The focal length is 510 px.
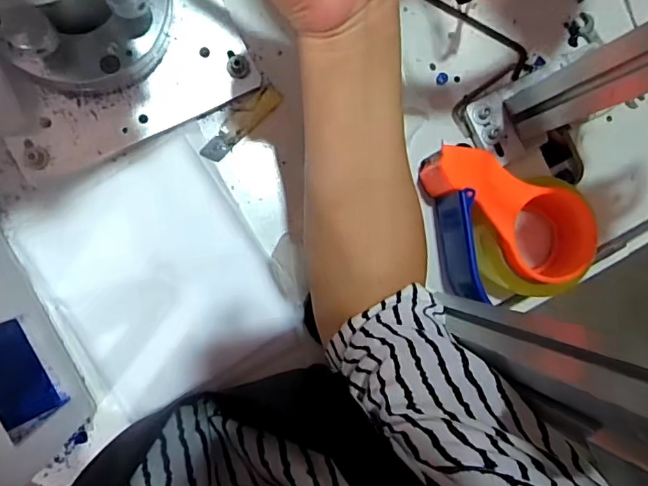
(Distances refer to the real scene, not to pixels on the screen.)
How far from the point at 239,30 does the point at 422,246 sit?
246mm

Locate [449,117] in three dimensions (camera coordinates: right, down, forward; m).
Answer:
(0.118, -0.118, 0.482)

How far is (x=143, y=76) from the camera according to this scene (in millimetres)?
424

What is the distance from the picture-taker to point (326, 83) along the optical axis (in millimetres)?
290

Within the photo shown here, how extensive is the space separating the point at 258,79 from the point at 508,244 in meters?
0.252

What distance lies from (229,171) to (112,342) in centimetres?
17.5

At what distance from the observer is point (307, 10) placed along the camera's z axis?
0.265 meters

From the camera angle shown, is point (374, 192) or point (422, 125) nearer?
point (374, 192)

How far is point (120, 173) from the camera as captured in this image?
1.414 feet

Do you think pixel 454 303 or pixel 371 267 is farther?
pixel 454 303

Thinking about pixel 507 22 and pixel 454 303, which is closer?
pixel 454 303

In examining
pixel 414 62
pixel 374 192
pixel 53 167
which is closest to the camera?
pixel 374 192

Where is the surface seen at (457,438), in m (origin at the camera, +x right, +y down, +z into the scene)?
(0.067, 0.098, 0.256)

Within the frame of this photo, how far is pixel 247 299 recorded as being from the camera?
0.444m

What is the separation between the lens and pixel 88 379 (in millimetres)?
431

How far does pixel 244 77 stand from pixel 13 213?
22.1cm

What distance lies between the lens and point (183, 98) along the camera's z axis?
1.426 ft

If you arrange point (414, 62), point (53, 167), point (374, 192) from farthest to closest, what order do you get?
point (414, 62)
point (53, 167)
point (374, 192)

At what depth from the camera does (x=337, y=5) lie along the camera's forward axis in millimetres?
266

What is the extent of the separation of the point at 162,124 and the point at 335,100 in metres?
0.201

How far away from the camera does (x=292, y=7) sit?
0.266 metres

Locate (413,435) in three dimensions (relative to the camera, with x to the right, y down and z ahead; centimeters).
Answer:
(4.8, 10.3, 27.4)

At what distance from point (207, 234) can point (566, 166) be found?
36.1 centimetres
